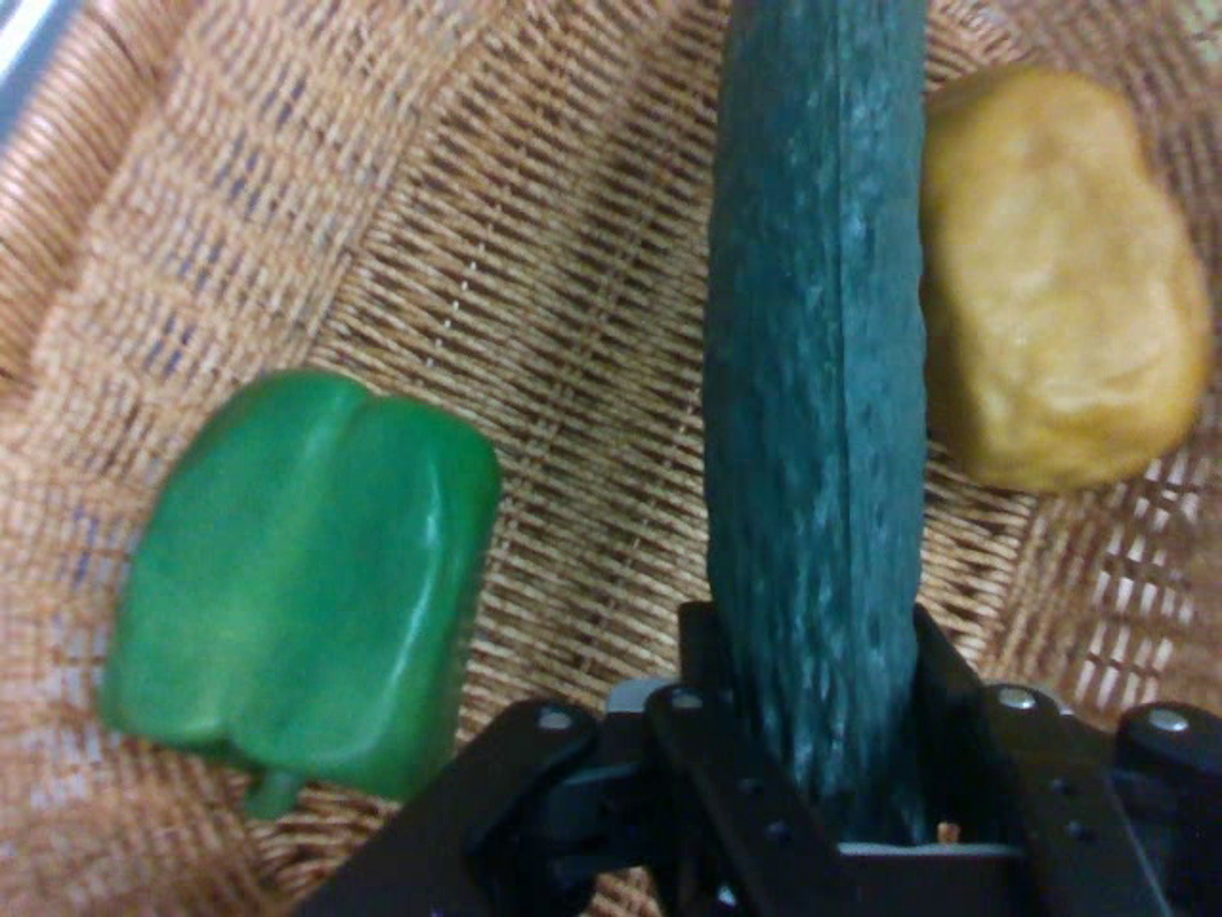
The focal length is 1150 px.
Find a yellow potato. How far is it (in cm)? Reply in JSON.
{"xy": [1060, 279], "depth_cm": 22.7}
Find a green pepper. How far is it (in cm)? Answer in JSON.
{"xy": [306, 583], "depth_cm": 20.4}
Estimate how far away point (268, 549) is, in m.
0.20
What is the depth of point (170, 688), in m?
0.20
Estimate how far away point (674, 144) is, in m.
0.29
